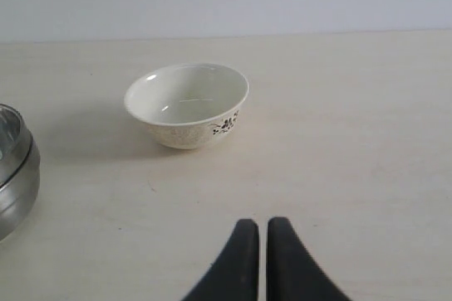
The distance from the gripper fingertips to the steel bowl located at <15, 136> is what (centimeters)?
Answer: 28.2 centimeters
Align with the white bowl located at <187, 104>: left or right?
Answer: Left
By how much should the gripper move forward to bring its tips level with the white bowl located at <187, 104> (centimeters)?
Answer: 35.6 centimeters
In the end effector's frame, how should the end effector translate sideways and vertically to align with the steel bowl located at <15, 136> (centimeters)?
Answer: Left: 19.2 centimeters / down: 3.9 centimeters
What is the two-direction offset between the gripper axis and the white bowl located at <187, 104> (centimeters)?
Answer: Left: 8.5 centimeters / down: 5.7 centimeters
